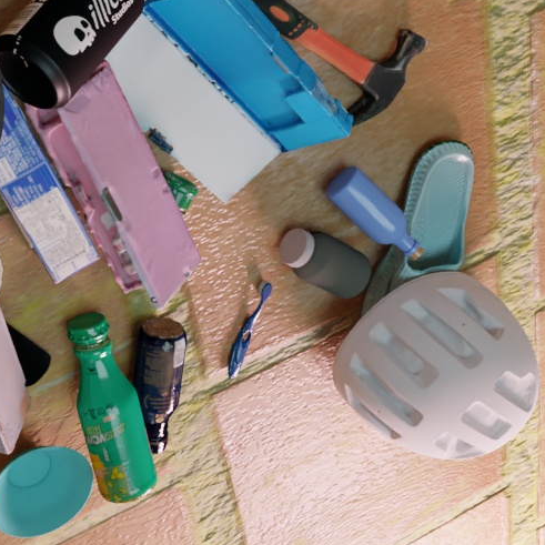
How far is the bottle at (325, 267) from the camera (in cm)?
117.3
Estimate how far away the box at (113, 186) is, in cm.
96.7
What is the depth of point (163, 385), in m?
1.119
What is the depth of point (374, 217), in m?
1.135
